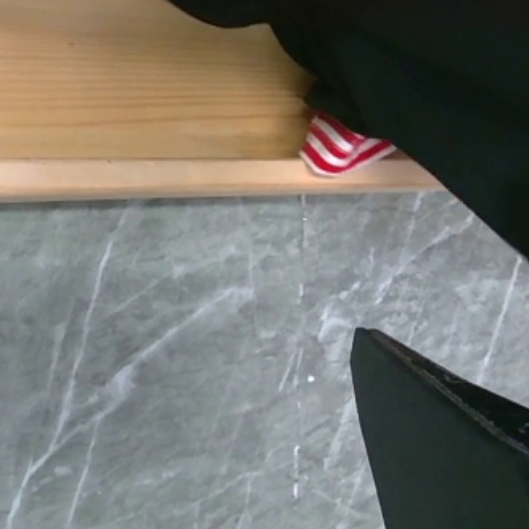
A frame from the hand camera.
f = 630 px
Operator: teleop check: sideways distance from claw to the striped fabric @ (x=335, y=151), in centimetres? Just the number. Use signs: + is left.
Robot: -7.3
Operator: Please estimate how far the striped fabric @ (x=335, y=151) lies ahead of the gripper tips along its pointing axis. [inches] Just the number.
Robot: 6.3
